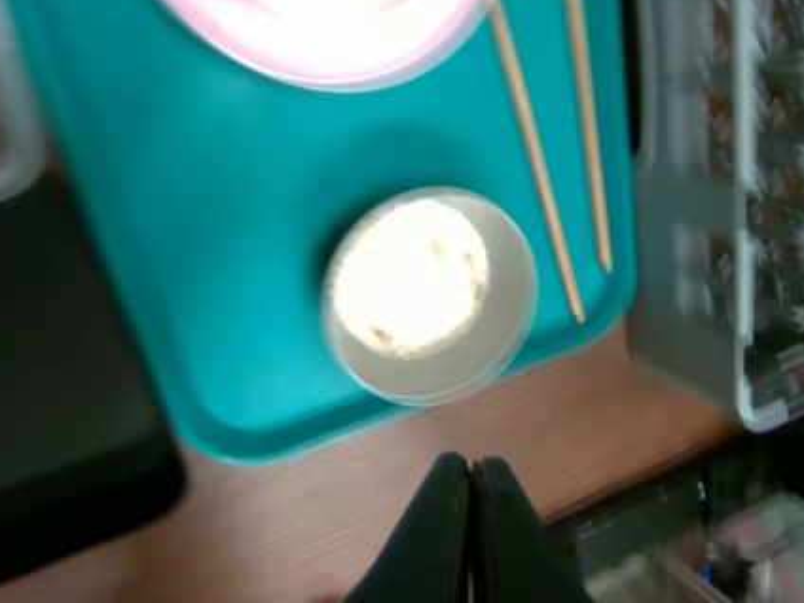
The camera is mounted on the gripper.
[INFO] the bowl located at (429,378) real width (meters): 0.121
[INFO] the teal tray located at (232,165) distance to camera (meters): 0.317
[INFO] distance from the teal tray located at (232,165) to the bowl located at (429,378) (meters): 0.159
